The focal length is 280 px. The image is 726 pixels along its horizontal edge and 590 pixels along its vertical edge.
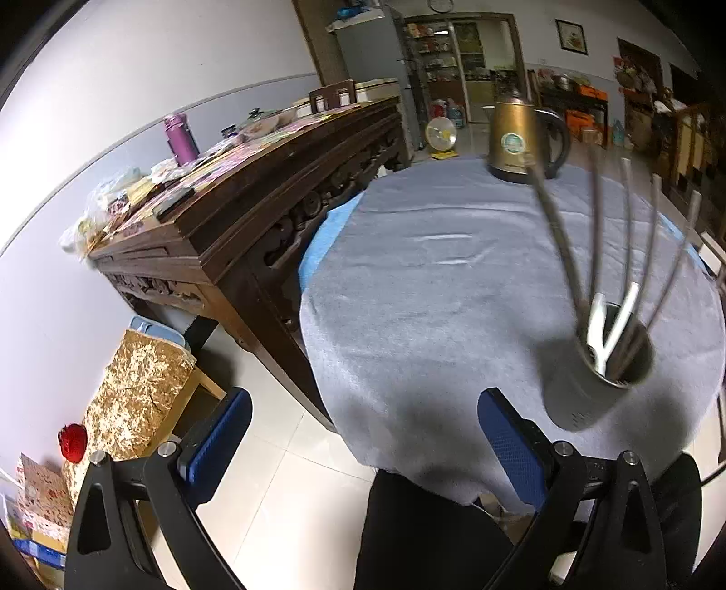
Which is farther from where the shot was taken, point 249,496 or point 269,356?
point 249,496

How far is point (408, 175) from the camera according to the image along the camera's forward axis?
65.8 cm

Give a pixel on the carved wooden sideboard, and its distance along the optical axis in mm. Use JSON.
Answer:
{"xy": [272, 204], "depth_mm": 422}

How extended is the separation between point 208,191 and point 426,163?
617 millimetres

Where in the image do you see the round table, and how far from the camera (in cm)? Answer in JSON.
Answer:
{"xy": [431, 272], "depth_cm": 38.4}

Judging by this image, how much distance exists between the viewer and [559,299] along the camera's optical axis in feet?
0.966

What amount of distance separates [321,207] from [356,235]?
13.2 cm

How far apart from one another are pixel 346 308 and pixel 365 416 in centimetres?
14.6

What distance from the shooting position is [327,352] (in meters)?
0.341

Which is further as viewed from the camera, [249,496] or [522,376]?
[249,496]

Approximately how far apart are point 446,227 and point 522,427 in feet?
1.411

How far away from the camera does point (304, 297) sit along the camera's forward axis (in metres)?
0.407

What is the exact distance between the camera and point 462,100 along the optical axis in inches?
129.45

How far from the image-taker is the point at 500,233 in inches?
16.19

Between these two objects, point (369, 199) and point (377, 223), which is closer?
point (377, 223)

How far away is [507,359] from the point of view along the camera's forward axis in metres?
0.265

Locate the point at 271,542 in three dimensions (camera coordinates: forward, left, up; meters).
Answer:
(0.629, 0.291, -0.740)

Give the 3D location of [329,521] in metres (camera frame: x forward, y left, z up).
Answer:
(0.661, 0.098, -0.631)

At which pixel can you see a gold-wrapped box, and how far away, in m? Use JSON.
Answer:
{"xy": [136, 390], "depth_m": 0.663}

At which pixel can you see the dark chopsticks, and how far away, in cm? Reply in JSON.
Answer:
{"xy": [556, 227], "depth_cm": 11.4}

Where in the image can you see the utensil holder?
[599, 372]

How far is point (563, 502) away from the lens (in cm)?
4.3
